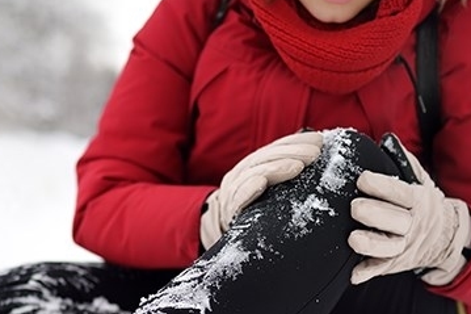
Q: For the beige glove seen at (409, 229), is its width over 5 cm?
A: Yes.
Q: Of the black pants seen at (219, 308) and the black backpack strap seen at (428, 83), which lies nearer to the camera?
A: black pants
